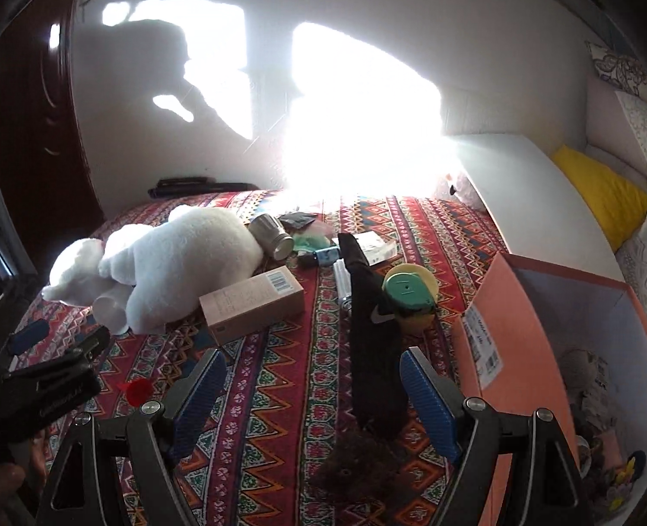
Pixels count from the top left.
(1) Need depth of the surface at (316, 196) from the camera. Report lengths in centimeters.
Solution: 58.8 cm
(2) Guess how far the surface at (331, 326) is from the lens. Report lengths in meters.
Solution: 0.304 m
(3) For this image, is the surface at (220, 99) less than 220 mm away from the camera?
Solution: No
